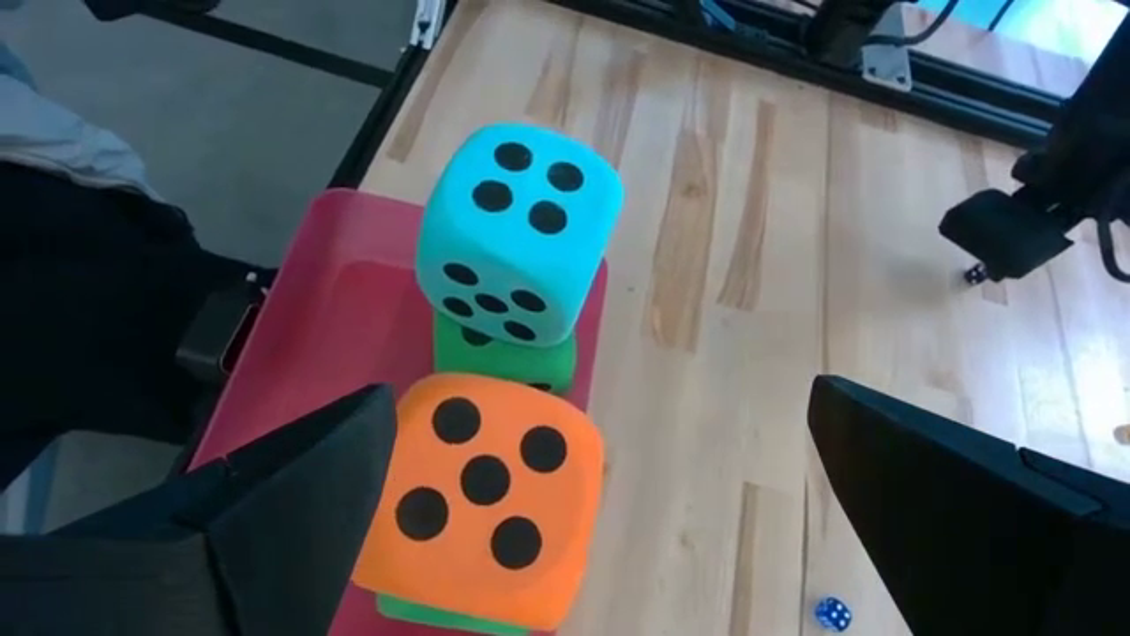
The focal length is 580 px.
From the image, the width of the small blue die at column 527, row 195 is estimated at 77 mm.
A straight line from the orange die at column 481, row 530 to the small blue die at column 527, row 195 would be 139 mm long.
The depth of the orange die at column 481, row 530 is 189 mm.
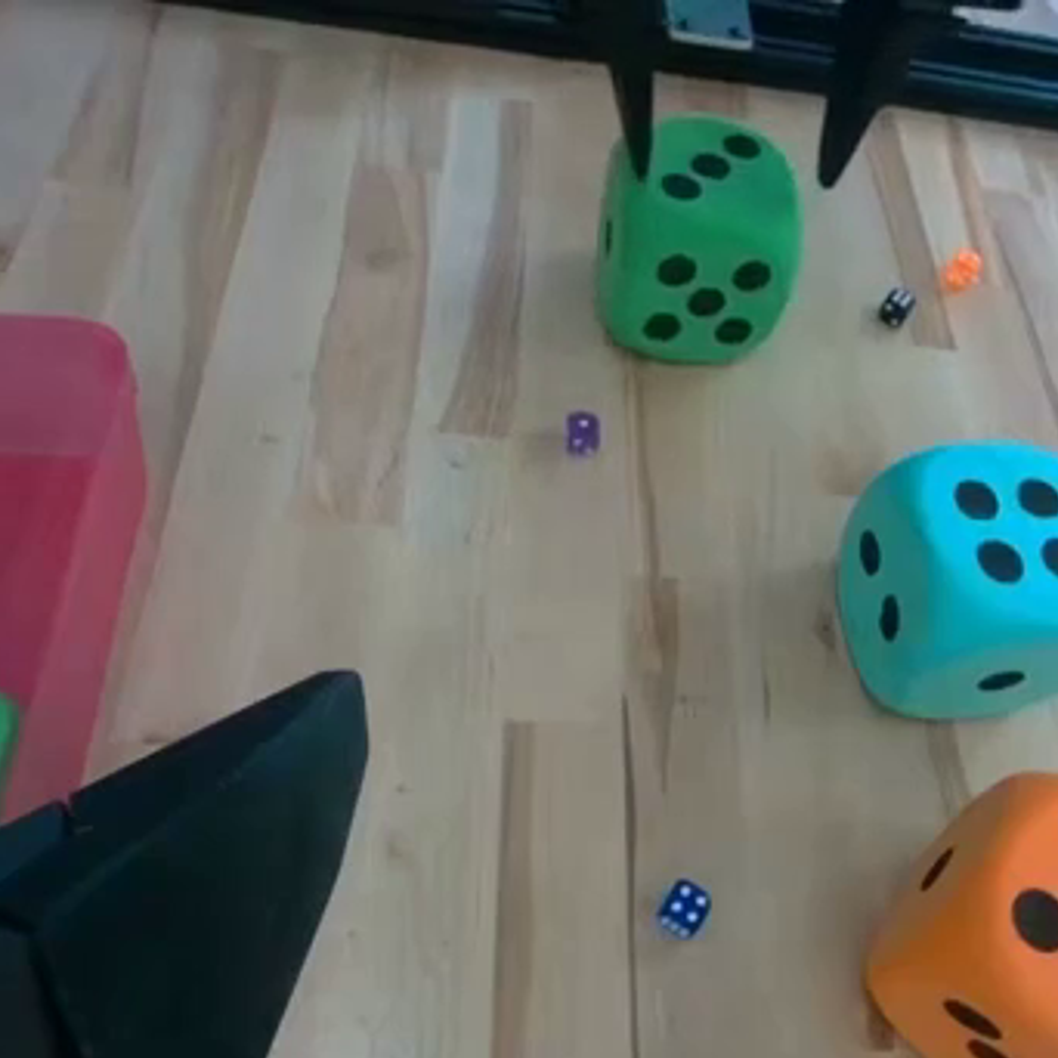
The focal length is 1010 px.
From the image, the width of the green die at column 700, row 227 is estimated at 83 mm.
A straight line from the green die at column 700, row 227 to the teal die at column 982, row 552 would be 174 mm long.
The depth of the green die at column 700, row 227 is 409 mm.
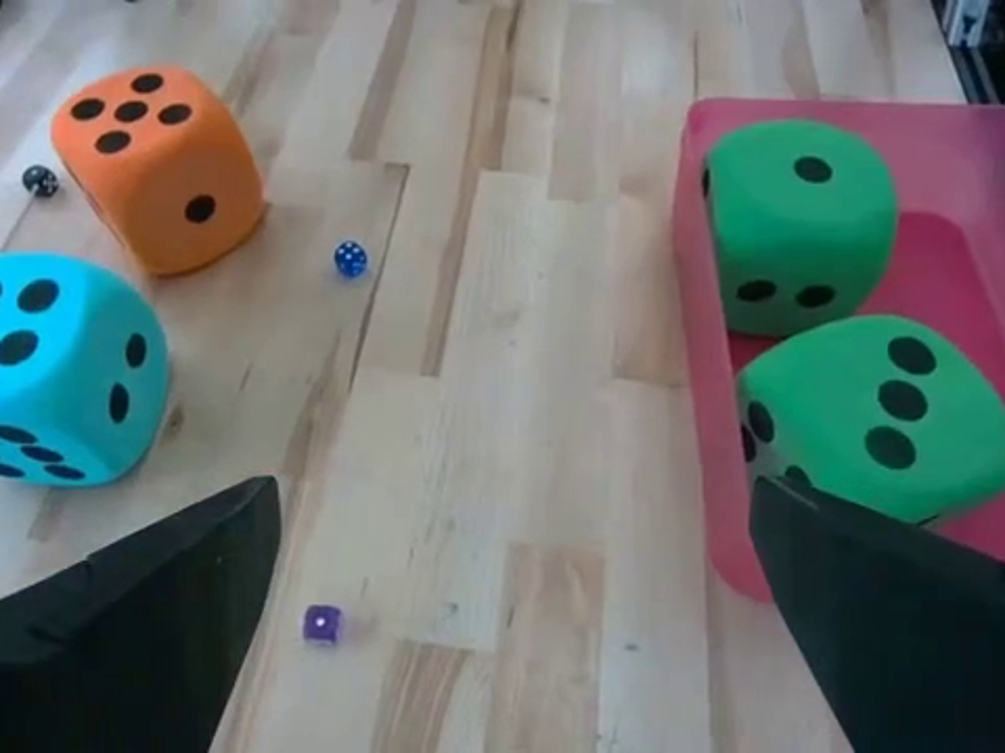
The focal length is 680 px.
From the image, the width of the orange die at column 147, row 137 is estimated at 80 mm.
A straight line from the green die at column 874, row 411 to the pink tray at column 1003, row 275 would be 202 mm long.
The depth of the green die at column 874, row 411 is 242 mm.
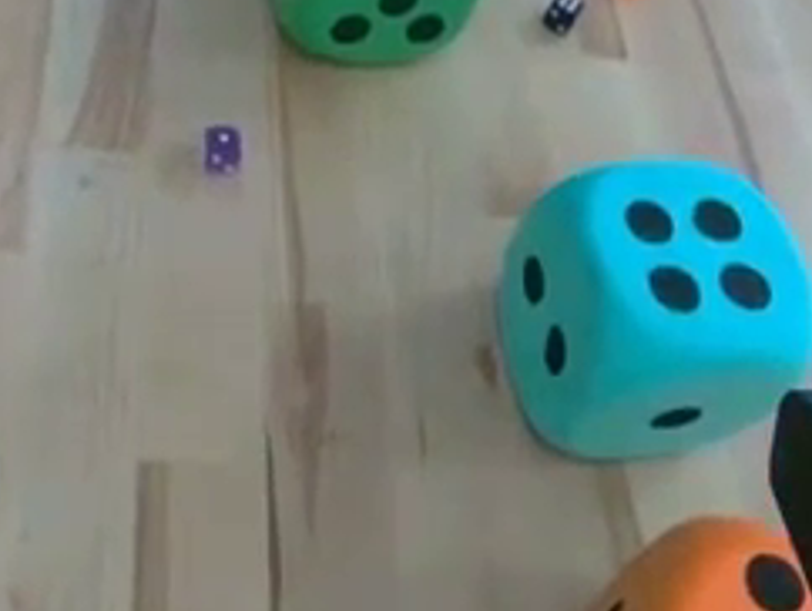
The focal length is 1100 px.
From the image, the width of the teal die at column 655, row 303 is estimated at 105 mm.
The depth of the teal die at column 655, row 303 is 338 mm.
